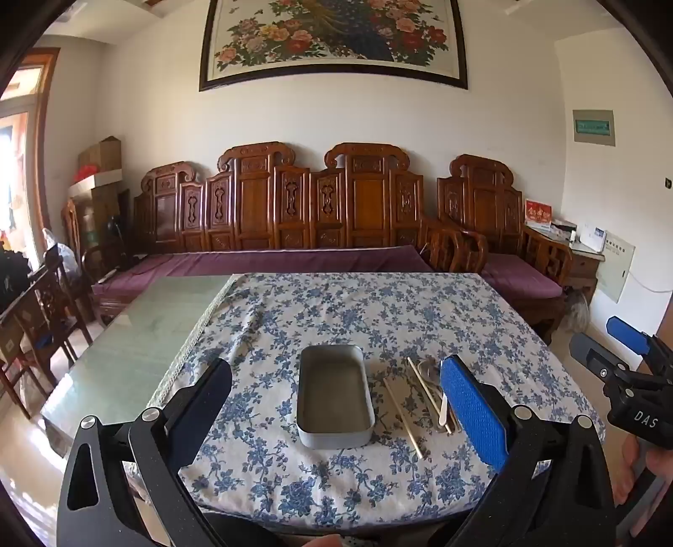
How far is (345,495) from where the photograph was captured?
0.937 ft

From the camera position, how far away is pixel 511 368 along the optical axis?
0.49 meters

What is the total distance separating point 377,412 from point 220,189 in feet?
5.26

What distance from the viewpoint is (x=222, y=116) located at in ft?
4.35

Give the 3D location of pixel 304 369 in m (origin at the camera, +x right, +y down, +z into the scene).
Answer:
(-0.064, 0.167, 0.499)

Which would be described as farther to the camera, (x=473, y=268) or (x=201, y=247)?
(x=201, y=247)

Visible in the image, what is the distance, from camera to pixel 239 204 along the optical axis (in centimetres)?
151.4

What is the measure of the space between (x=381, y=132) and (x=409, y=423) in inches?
61.73

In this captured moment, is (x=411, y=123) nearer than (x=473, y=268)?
No

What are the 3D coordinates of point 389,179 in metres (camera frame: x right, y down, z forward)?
(0.325, -0.653, 1.464)

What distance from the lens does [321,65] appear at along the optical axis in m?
1.18

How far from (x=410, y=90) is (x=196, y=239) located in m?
1.74

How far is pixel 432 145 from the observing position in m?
1.41

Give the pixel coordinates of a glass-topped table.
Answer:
(139,337)

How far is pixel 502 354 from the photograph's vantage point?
0.54 meters

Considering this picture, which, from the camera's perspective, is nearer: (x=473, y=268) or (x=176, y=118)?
(x=473, y=268)

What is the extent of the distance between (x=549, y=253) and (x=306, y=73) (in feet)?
6.24

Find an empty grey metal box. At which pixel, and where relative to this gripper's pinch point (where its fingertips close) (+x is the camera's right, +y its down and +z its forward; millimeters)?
[335,396], offset (0, 175, 334)

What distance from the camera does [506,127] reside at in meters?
1.29
